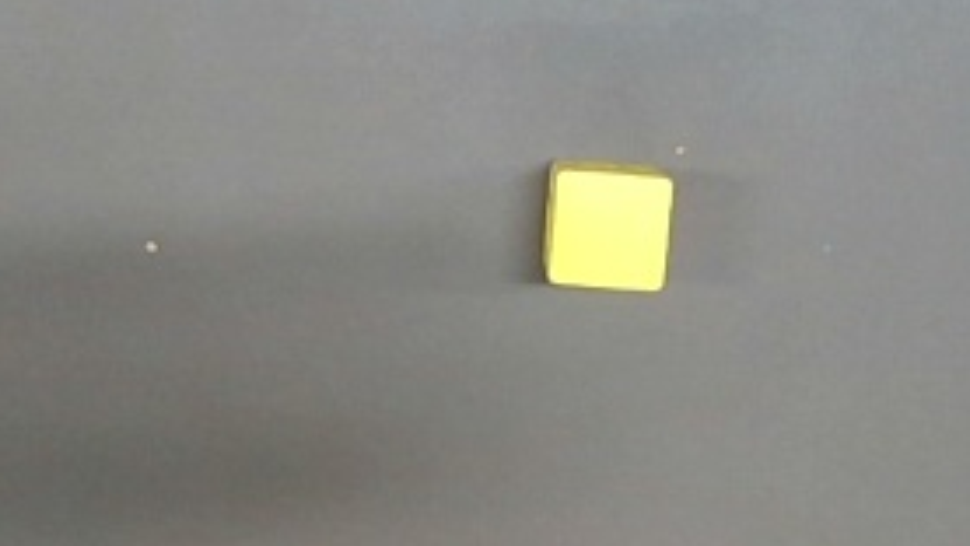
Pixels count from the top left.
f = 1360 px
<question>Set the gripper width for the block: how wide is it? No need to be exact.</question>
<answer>Approx. 5 centimetres.</answer>
